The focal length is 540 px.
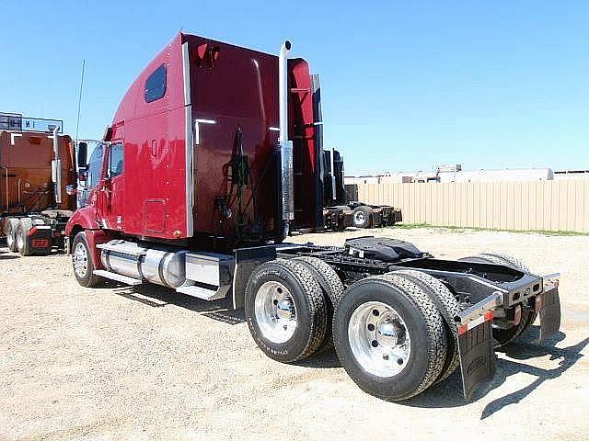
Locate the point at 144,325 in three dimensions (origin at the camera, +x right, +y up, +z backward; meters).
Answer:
(-1.94, -1.36, -7.03)

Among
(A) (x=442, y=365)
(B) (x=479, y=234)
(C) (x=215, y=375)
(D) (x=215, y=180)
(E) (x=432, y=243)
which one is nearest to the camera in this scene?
(A) (x=442, y=365)

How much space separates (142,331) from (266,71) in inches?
157

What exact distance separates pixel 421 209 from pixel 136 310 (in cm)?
2333

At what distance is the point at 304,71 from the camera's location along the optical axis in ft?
25.8

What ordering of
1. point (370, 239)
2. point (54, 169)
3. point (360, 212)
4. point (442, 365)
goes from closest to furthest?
point (442, 365) < point (370, 239) < point (54, 169) < point (360, 212)

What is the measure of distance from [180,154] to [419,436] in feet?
14.8

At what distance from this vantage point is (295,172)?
8094 millimetres

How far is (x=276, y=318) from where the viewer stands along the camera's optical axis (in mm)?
5828

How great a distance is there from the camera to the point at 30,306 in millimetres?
8273

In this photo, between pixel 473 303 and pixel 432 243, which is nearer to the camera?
pixel 473 303

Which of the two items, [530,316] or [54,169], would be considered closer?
[530,316]

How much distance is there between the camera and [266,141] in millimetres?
7855

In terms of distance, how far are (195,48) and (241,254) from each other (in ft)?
9.21

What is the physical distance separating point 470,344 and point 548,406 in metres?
0.86

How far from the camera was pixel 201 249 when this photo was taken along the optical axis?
7.96 m

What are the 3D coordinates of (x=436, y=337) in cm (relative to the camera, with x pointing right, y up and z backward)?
(108, -89, -414)

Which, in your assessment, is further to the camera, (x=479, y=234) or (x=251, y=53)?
(x=479, y=234)

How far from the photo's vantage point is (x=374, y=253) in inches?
224

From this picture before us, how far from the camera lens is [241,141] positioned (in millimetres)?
7527

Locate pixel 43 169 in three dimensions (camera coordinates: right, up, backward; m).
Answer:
(-7.44, 1.52, -16.16)

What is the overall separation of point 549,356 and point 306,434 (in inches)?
118

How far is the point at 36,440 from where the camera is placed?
151 inches
